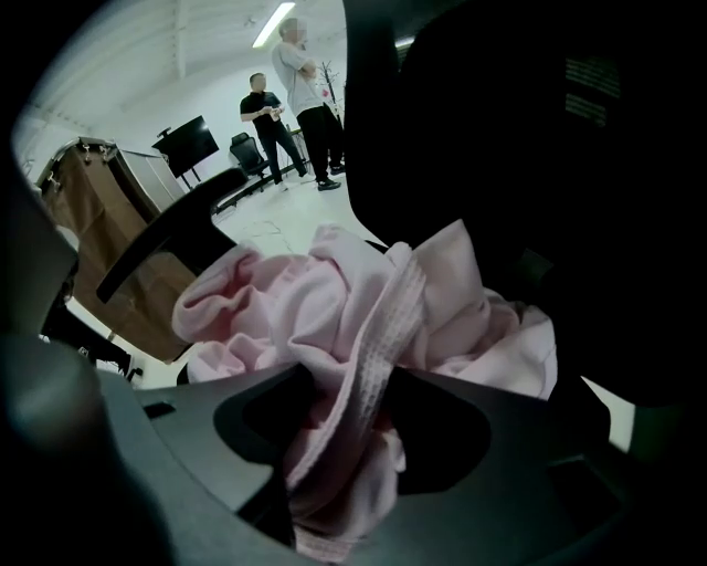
Between point 285,220 and point 278,189, the object deeper in the scene is point 278,189.
Out of point 271,176 and point 230,210, closest to the camera is point 230,210.
Of point 244,212 and point 261,231, the lower depth value goes to point 261,231.
A straight line from point 285,220 to point 271,176 would be 2.27 m long.
Going straight from point 261,231 to point 244,212 covers 1.05 m.
A string stretched from point 230,210 to point 278,189 would measure 1.04 m.
The distance from the camera to point 241,285 comes out to 0.17 m.
